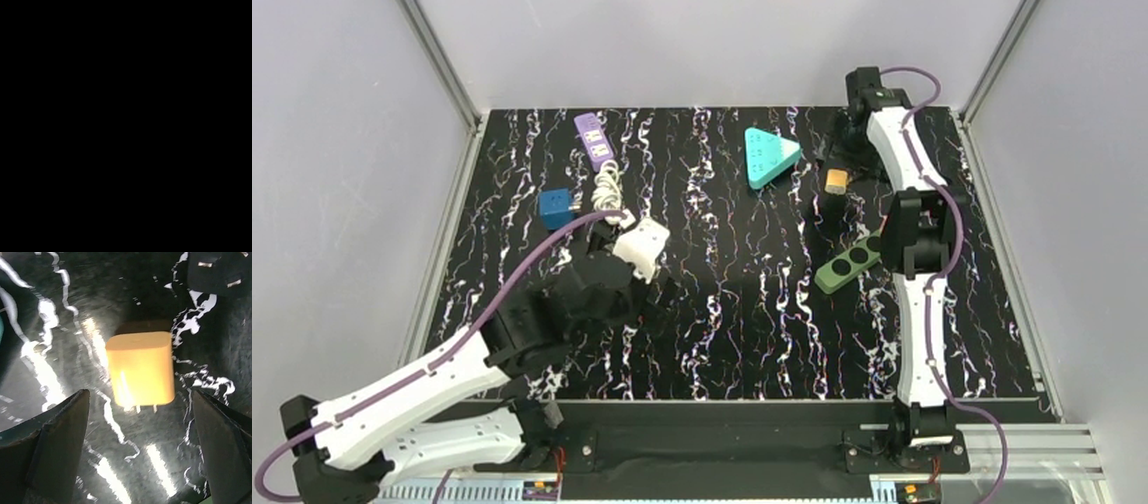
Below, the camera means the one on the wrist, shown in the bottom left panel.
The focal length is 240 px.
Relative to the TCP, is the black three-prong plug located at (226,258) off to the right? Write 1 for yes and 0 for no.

1

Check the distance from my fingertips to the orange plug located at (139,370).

0.6 inches

